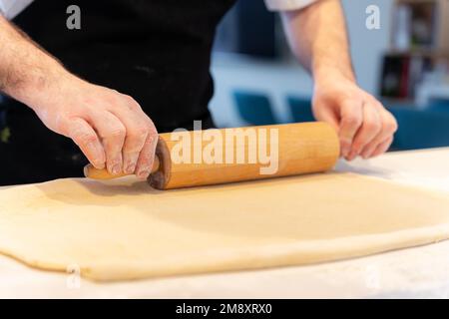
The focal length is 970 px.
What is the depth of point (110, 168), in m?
1.112
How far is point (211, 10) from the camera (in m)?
1.462
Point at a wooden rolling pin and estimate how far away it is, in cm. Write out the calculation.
Position in the image: (288, 160)
Endpoints: (87, 176), (338, 145)
Size in the image = √((338 − 87)² + (176 − 145)²) = 253 px
True size ≈ 32.0 cm
Distance from the camera = focal length × true size / size in the image = 970 × 32.0 / 253 = 122.7 cm
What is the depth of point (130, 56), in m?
1.388
